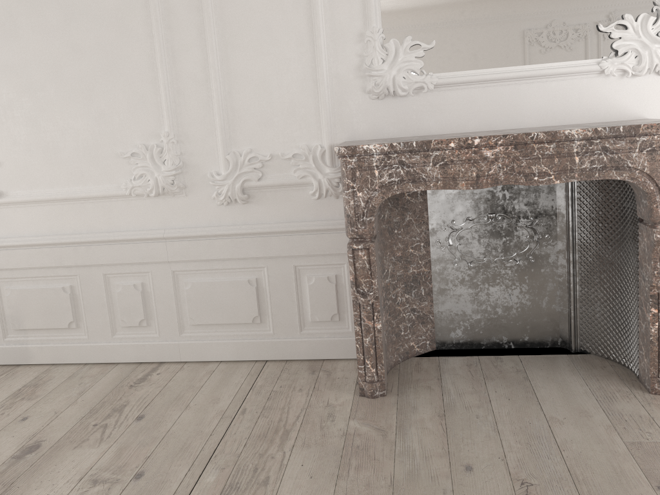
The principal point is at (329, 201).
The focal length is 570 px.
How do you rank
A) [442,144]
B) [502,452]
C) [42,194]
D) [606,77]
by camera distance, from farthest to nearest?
[42,194], [606,77], [442,144], [502,452]

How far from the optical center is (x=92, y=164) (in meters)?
3.31

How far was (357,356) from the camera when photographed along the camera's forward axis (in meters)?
2.81

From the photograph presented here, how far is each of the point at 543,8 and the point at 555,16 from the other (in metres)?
0.07

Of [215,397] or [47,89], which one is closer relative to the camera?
[215,397]

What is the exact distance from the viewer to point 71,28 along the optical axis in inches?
126

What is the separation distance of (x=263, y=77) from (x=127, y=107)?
0.81 meters

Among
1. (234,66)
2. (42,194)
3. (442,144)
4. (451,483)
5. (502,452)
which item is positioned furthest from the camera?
(42,194)

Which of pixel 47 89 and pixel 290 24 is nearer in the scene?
pixel 290 24

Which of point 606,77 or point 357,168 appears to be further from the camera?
point 606,77

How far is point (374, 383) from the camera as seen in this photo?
2.79m

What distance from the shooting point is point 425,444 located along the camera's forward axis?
7.79ft

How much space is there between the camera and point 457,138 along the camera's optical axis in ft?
8.31

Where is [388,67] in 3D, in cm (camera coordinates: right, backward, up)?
(31, -297, 70)

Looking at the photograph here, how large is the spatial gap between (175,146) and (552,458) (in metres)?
2.39

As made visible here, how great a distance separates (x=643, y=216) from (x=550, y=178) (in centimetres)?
47

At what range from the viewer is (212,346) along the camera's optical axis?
11.0 feet

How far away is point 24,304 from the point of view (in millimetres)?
3498

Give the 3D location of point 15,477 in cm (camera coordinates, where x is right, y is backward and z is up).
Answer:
(-132, -238, -115)

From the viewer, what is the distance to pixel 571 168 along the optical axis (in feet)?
8.18

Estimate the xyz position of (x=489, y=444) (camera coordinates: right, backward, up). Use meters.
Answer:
(0.65, -2.34, -0.99)

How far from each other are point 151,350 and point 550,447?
89.2 inches

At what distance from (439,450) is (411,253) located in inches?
43.6
